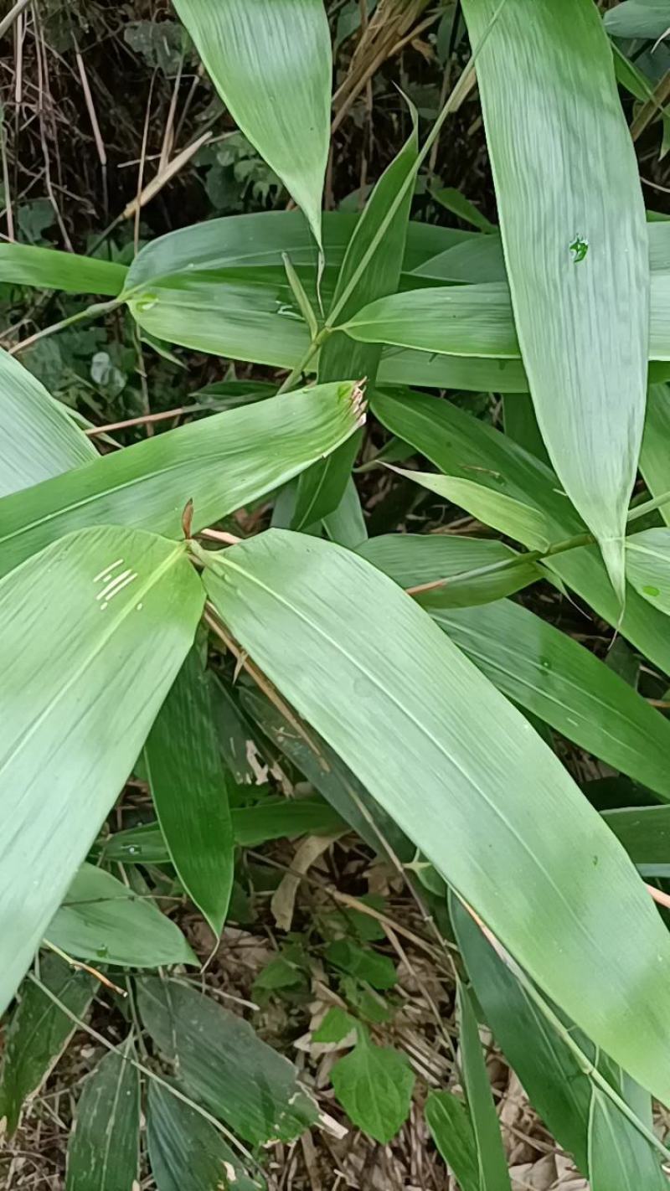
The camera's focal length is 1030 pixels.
Comparing how far the broad green bamboo leaf @ (341, 348) and the surface at (17, 759) are from the camera, the farther is the broad green bamboo leaf @ (341, 348).
The camera is separated from the bent leaf @ (194, 792) by 0.501 m.
Measured from the camera, the thin dry stick @ (141, 168) is 0.650 m away.
Looking at the surface at (145, 606) and the surface at (213, 883), the one further back is the surface at (213, 883).
The depth of the surface at (399, 611) is 0.333 m.
